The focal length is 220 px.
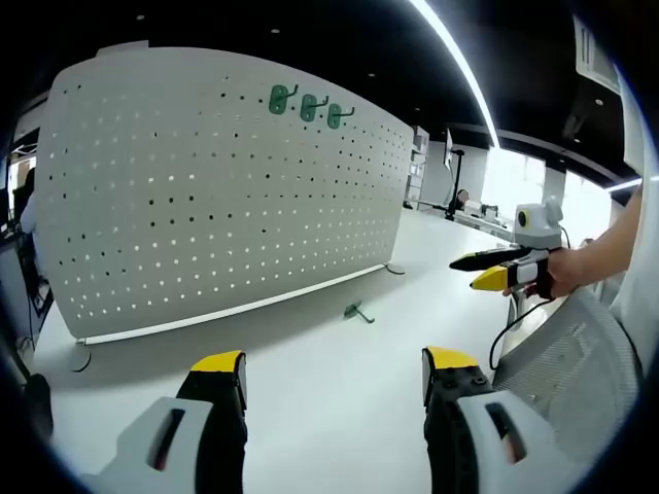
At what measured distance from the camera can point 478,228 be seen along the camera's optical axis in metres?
3.046

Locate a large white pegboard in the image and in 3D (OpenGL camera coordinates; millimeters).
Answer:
(206, 196), at (-153, 68, -227)

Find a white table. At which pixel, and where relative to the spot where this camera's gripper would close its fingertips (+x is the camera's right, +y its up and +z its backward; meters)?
(340, 360), offset (0.013, -0.091, -0.134)

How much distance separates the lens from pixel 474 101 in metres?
2.532

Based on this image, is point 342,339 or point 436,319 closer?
point 342,339

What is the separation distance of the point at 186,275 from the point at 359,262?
358 millimetres

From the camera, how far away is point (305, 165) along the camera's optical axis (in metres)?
0.307

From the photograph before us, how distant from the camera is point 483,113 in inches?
96.63

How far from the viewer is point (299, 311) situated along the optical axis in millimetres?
348

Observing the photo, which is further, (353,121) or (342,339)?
(353,121)

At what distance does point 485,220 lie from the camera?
3.064 meters

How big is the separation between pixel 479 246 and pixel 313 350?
44.10 inches

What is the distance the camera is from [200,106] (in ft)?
0.573

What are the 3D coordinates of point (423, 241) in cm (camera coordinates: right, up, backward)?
(39.9, 4.6, -89.5)

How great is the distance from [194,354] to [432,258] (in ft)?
2.341

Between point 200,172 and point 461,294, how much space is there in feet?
1.892

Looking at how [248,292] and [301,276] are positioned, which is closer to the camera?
[248,292]

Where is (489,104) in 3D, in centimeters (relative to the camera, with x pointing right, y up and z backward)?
(277.7, 260.2, -240.5)

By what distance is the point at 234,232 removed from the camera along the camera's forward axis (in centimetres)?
27.1

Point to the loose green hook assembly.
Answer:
[358,312]
